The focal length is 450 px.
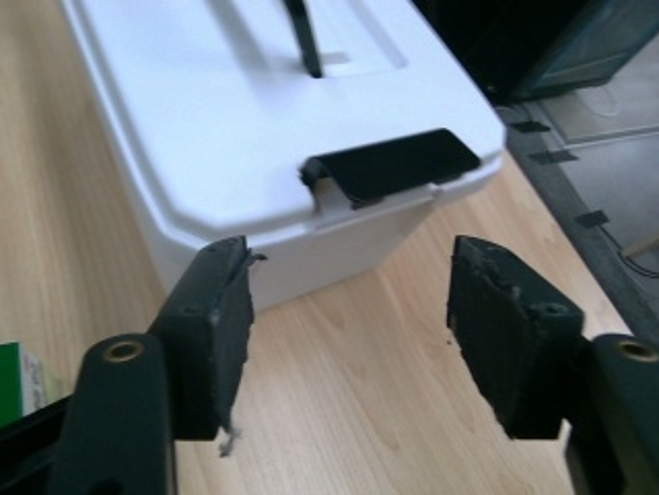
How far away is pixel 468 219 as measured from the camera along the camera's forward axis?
0.393m

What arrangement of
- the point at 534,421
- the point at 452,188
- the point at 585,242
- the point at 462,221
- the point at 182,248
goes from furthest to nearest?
the point at 585,242 > the point at 462,221 > the point at 452,188 > the point at 182,248 > the point at 534,421

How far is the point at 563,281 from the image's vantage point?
39.1cm

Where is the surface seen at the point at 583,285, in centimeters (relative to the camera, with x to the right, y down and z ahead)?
(22.2, 3.3, 39.8)

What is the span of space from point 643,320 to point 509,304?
1.495 meters

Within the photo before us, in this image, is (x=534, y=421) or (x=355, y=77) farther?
(x=355, y=77)

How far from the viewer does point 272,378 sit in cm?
27.7

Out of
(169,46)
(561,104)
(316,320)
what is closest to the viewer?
(169,46)

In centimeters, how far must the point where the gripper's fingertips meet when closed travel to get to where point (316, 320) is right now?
19.7

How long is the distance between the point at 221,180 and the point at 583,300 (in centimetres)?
35.0

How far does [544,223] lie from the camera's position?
419 mm

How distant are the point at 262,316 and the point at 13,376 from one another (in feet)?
0.481

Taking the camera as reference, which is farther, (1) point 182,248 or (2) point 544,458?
(2) point 544,458

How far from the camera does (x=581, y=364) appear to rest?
0.069 meters

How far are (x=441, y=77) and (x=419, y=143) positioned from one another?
0.230ft

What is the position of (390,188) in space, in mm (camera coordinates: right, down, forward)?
(22, -21, 165)

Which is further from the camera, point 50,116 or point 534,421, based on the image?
point 50,116

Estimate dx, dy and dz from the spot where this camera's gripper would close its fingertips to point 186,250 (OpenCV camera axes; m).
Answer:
(-0.056, -0.005, 0.045)

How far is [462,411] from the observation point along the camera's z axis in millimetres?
305

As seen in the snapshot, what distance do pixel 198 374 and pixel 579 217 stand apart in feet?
5.149

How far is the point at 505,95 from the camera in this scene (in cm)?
148.4

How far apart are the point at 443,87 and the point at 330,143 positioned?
0.083 meters

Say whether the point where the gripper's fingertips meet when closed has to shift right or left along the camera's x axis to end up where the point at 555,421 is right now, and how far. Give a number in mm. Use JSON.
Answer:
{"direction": "right", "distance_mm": 32}

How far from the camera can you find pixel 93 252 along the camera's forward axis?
27.9 centimetres

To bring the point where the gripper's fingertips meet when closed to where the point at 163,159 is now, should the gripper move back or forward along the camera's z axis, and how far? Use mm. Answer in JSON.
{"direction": "forward", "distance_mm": 44}

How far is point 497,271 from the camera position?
0.273 ft

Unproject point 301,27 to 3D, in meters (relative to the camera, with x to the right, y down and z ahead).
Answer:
(-0.012, -0.094, 0.191)
